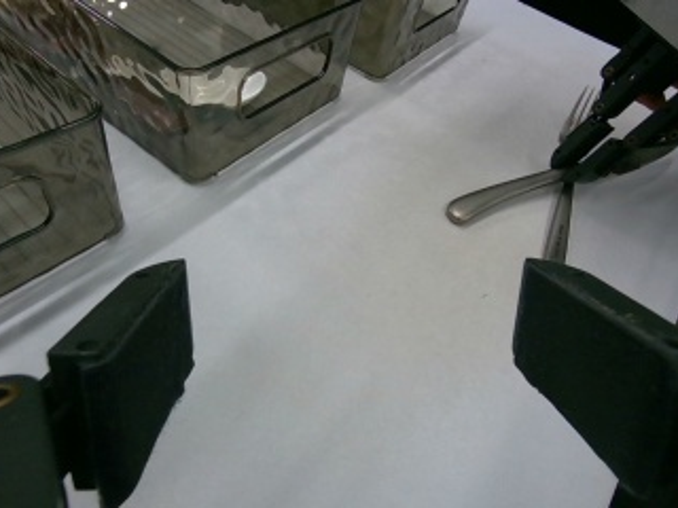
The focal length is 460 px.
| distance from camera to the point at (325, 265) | 256 millimetres. |
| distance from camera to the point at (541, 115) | 396 millimetres. |
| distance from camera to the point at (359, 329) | 236 millimetres. |
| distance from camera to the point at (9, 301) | 205 millimetres. |
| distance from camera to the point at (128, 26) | 353 millimetres. |
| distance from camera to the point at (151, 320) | 77 millimetres. |
